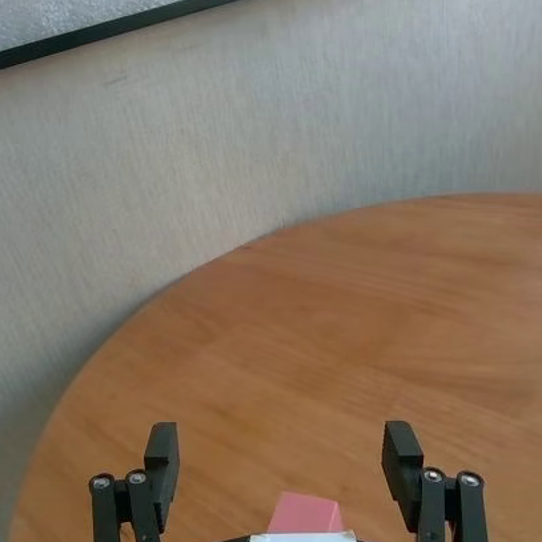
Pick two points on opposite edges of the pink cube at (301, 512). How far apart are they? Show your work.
Physical size ≈ 3.3 cm
Opposite edges: (273, 512), (340, 512)
Apparent size = 340 - 273 = 67 px
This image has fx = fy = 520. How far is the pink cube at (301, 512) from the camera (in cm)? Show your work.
Distance = focal length * physical size / apparent size = 520 * 3.3 / 67 = 25.6 cm
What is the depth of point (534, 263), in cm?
43.8
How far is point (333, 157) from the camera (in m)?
0.619
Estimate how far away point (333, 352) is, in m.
0.403
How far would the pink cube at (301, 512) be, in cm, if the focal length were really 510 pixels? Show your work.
Distance = focal length * physical size / apparent size = 510 * 3.3 / 67 = 25.1 cm
